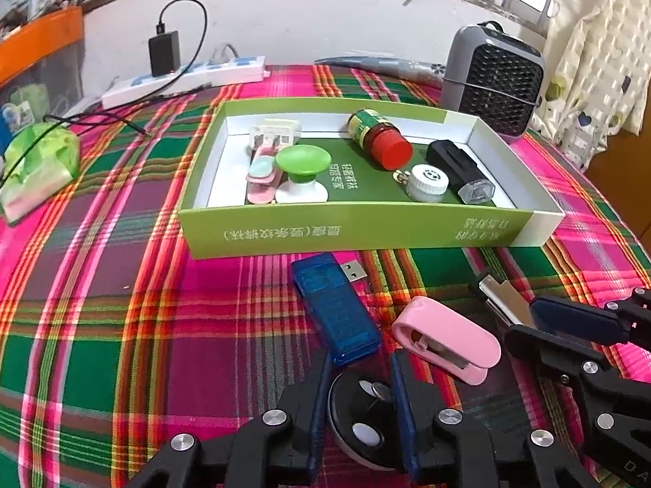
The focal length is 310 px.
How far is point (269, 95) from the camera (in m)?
0.307
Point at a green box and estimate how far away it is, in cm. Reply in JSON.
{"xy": [359, 233], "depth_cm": 15.7}
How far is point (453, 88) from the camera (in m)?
0.261
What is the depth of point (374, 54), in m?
0.520
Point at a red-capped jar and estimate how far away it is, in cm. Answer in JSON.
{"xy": [380, 139], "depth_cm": 20.4}
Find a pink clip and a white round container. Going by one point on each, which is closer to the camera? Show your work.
Pink clip: at (447, 340), depth ≈ 11.9 cm
White round container: at (427, 184), depth ≈ 18.8 cm
Depths: 11.9 < 18.8
Closer to the camera: pink clip
